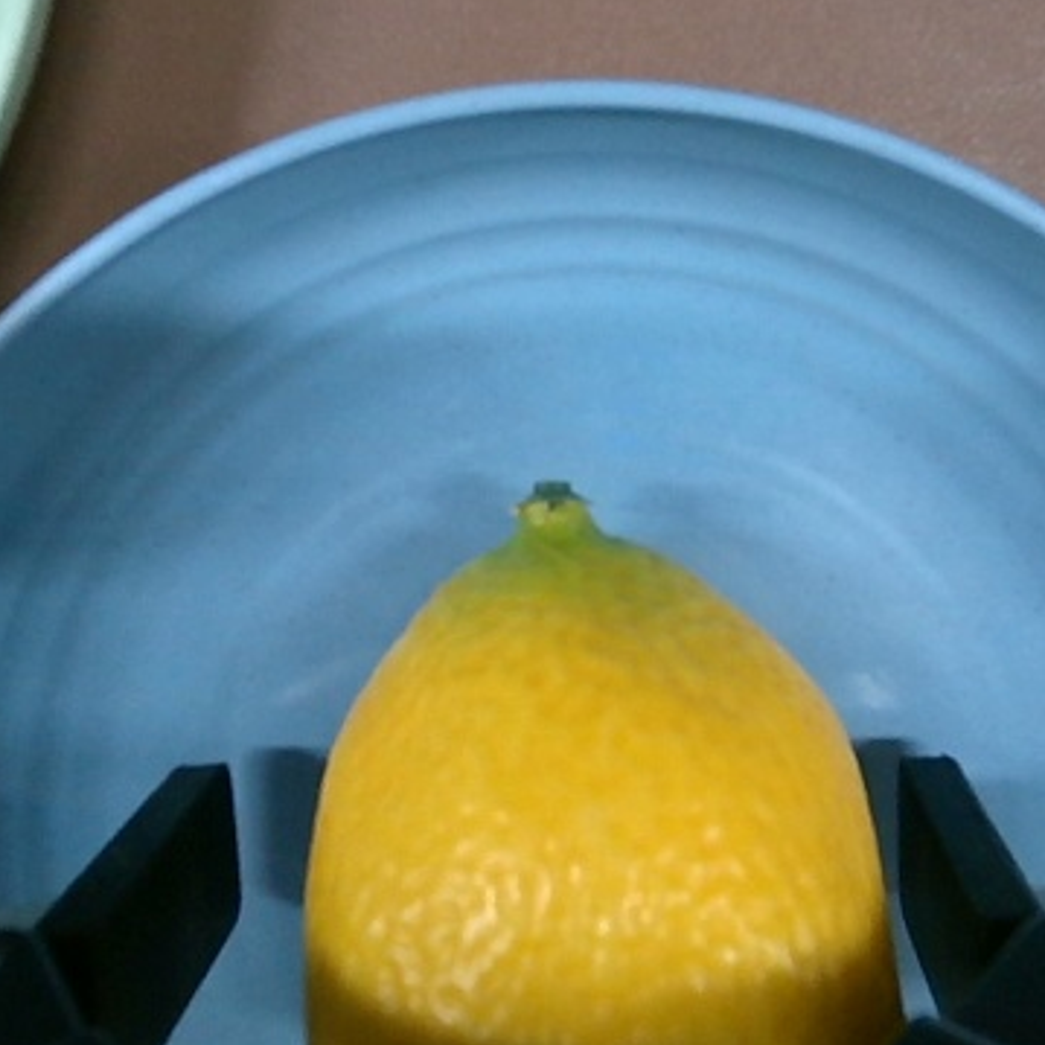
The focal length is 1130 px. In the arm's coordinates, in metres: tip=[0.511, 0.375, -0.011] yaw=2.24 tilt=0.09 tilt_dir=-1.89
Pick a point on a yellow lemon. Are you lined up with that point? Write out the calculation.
Yellow lemon: at (595, 801)
Going straight down, the gripper lands at: (570, 775)
Gap right in the image ≈ 0.010 m
Gap up in the image ≈ 0.025 m (measured parallel to the ground, though from here the point appears below the landing spot)
Image right, in the arm's axes = (cos(yaw), sin(yaw)) = (cos(2.24), sin(2.24)) = (-0.620, 0.784)
Image up, in the arm's axes = (-sin(yaw), cos(yaw)) = (-0.784, -0.620)
Move = gap right × image right + gap up × image up = 0.010 × (-0.620, 0.784) + 0.025 × (-0.784, -0.620) = (-0.026, -0.008) m
Target = tip + move = (0.511, 0.375) + (-0.026, -0.008) = (0.485, 0.367) m
Length of the move = √((-0.026)² + (-0.008)²) = 0.027 m
Lined up (within 0.02 m)? 0.027 ≥ 0.02, so no
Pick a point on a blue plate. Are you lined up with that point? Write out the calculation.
Blue plate: at (1017, 417)
Going straight down, the gripper lands at: (570, 775)
Gap right in the image ≈ 0.057 m
Gap up in the image ≈ 0.054 m
Image right, in the arm's axes = (cos(yaw), sin(yaw)) = (cos(2.24), sin(2.24)) = (-0.620, 0.784)
Image up, in the arm's axes = (-sin(yaw), cos(yaw)) = (-0.784, -0.620)
Move = gap right × image right + gap up × image up = 0.057 × (-0.620, 0.784) + 0.054 × (-0.784, -0.620) = (-0.078, 0.011) m
Target = tip + move = (0.511, 0.375) + (-0.078, 0.011) = (0.433, 0.386) m
Length of the move = √((-0.078)² + 0.011²) = 0.079 m
Lined up (within 0.02 m)? 0.079 ≥ 0.02, so no
